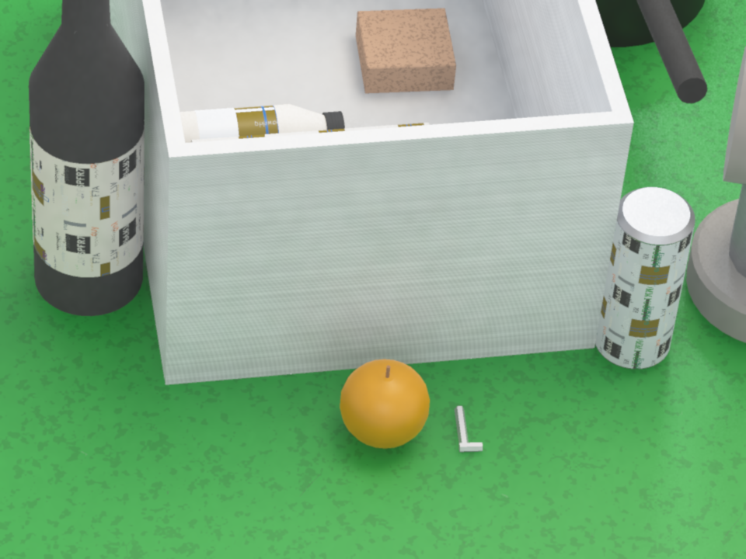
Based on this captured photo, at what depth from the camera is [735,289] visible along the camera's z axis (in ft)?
6.945

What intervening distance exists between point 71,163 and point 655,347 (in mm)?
421

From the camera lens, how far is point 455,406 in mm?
2075

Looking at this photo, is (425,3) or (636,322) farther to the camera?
(425,3)

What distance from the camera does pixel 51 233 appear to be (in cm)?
205.9

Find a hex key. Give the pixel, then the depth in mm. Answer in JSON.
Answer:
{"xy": [464, 434], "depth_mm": 2051}

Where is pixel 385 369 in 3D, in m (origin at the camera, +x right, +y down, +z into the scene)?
(0.008, 0.060, 2.020)

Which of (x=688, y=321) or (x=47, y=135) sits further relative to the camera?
(x=688, y=321)

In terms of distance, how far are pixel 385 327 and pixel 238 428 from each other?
12.1 cm

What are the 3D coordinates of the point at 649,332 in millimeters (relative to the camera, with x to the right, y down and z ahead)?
(188, 36, 2075)

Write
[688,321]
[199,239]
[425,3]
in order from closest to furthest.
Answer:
1. [199,239]
2. [688,321]
3. [425,3]

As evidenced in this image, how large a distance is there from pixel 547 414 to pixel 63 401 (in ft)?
1.079

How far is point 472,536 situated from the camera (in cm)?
200.0

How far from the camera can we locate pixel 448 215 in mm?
1993

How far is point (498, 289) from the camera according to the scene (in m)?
2.056

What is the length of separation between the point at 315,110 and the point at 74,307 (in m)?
0.267

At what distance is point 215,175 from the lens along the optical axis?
6.329 feet

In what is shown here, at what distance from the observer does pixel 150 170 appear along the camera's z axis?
2053 millimetres
